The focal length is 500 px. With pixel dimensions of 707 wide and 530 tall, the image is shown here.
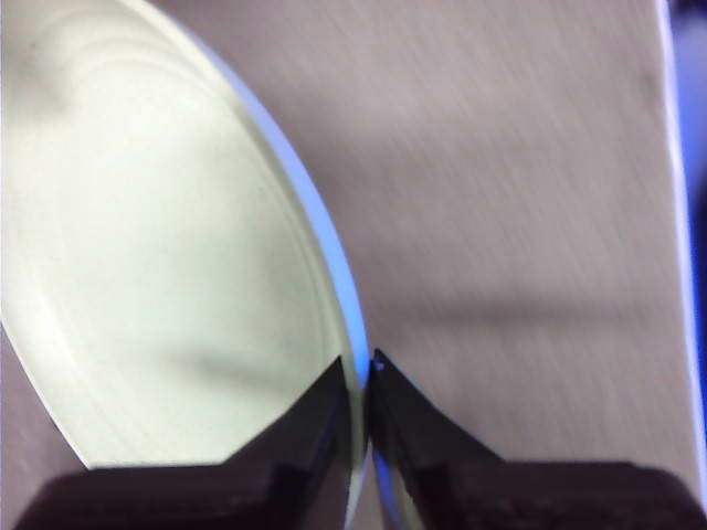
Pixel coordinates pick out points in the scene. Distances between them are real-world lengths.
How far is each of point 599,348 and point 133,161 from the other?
21.5cm

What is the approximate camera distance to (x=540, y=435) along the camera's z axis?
0.836ft

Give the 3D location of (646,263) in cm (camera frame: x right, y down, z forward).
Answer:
(13.0, -0.1, 23.1)

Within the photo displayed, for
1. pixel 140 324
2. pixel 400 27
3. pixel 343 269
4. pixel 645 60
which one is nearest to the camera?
pixel 343 269

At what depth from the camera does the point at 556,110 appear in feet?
0.819

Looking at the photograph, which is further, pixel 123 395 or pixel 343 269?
pixel 123 395

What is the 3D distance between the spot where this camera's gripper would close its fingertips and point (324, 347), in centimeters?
1.3

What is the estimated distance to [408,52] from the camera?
0.291 meters

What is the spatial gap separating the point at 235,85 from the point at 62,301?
13.7 centimetres

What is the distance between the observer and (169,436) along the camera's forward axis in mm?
183

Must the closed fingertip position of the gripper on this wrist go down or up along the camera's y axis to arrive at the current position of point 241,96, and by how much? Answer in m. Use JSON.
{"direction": "up", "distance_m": 0.064}

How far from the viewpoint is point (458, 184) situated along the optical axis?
27.5 cm

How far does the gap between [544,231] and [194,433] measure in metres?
0.185

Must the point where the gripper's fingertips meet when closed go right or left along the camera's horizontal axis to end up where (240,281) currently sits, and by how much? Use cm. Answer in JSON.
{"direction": "left", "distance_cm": 3.6}

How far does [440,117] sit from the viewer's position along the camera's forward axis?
0.281m

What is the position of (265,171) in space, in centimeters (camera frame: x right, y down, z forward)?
(-2.4, -2.4, 12.8)

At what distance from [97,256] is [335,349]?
0.102 meters

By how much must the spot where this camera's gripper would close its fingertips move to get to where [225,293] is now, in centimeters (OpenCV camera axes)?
(-4.1, -1.8, 2.1)

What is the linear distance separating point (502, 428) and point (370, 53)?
228mm

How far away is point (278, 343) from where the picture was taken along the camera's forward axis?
5.83 inches

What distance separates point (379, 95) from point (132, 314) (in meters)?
0.193

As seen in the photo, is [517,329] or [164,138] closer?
[164,138]

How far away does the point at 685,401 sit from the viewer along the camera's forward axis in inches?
8.83

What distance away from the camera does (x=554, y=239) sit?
0.823 feet

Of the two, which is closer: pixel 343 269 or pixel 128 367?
pixel 343 269

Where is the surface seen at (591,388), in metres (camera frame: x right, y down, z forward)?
(0.111, 0.059, 0.243)

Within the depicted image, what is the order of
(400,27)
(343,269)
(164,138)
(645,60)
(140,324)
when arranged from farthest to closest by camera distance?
(400,27) → (645,60) → (140,324) → (164,138) → (343,269)
